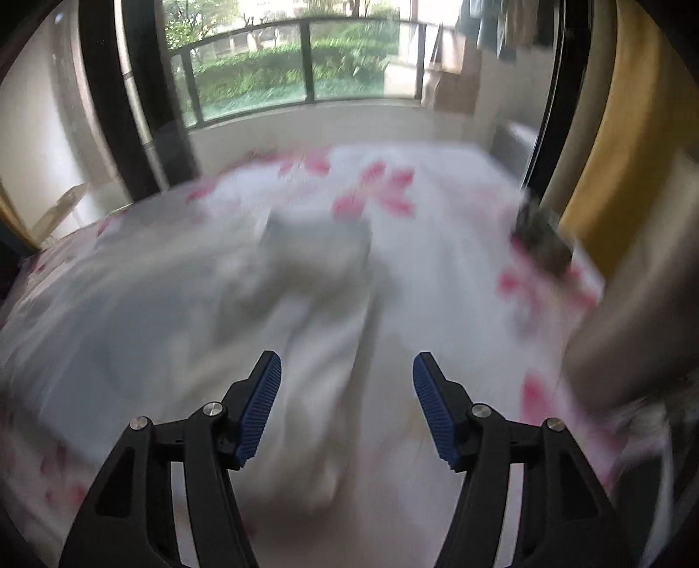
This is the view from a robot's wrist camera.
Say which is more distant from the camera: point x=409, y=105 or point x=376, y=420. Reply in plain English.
I'd go with point x=409, y=105.

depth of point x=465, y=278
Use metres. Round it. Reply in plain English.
Somewhere near 0.19 m.

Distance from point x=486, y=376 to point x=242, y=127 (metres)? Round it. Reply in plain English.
1.81 m

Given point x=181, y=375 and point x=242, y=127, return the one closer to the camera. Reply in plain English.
Going with point x=181, y=375.

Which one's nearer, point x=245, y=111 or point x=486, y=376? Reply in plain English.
Point x=486, y=376, it seems.

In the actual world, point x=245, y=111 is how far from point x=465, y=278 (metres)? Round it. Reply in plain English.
My estimate is 1.82 m.

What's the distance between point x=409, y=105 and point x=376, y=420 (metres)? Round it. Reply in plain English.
It's about 1.86 m.

